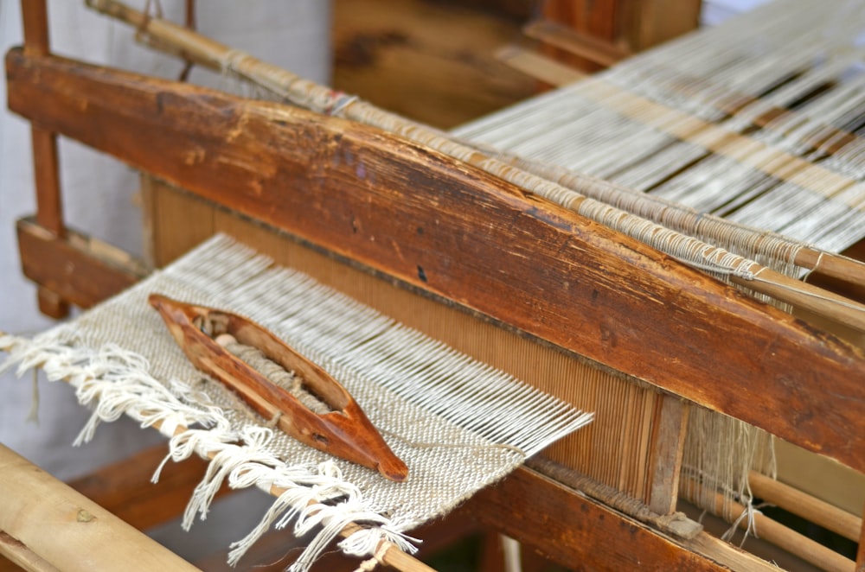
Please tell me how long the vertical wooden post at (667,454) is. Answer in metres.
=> ~0.11 m.
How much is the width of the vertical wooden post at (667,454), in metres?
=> ~0.03 m.
